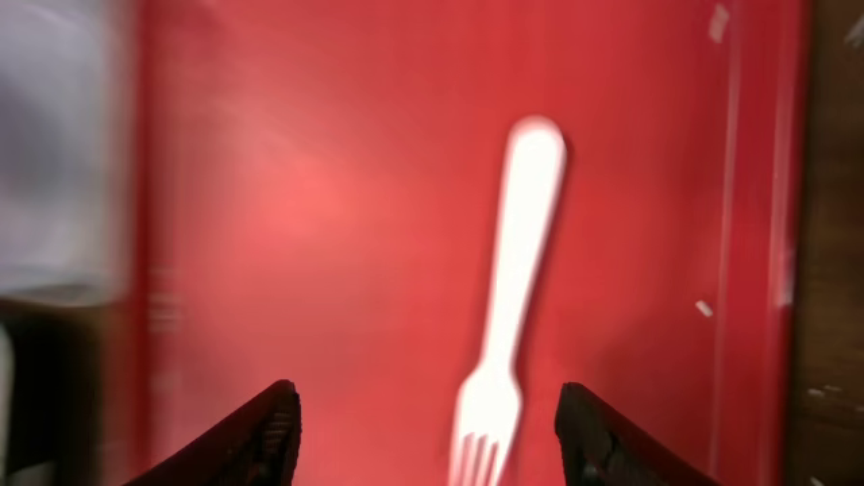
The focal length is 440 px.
How much space is there between your fingertips and the fork in mm? Digits only.
Answer: 111
